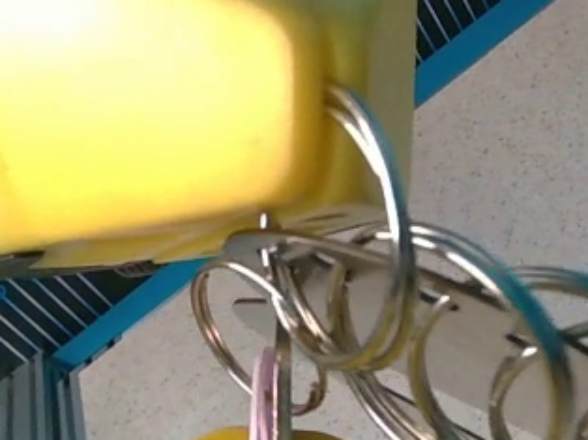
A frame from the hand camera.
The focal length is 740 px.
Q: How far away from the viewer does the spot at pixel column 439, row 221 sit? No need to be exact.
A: The camera is 58 cm from the spot at pixel column 439, row 221.
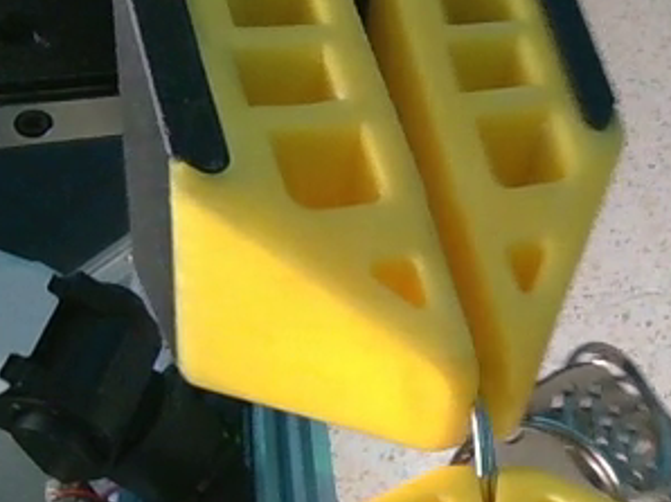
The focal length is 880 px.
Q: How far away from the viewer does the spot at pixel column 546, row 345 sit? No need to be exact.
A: The camera is 9 cm from the spot at pixel column 546, row 345.
